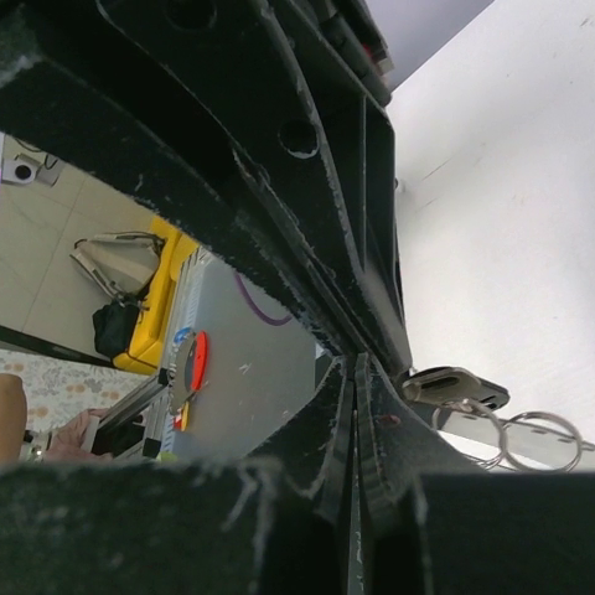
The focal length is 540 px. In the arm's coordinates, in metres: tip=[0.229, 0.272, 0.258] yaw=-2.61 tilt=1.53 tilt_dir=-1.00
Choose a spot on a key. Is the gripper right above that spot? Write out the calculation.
Key: at (456, 387)
Where the gripper would land: (430, 400)
Gap right in the picture ≈ 0.007 m
Gap up in the picture ≈ 0.003 m
Picture right, in the arm's axes = (cos(yaw), sin(yaw)) = (cos(-2.61), sin(-2.61)) = (-0.862, -0.507)
Picture up, in the arm's axes = (-sin(yaw), cos(yaw)) = (0.507, -0.862)
Move = gap right · picture right + gap up · picture up = 0.007 · (-0.862, -0.507) + 0.003 · (0.507, -0.862) = (-0.005, -0.006) m
Target = tip + move = (0.229, 0.272) + (-0.005, -0.006) = (0.224, 0.266) m
Distance to move = √((-0.005)² + (-0.006)²) = 0.008 m
Lined up (within 0.02 m)? 0.008 < 0.02, so yes
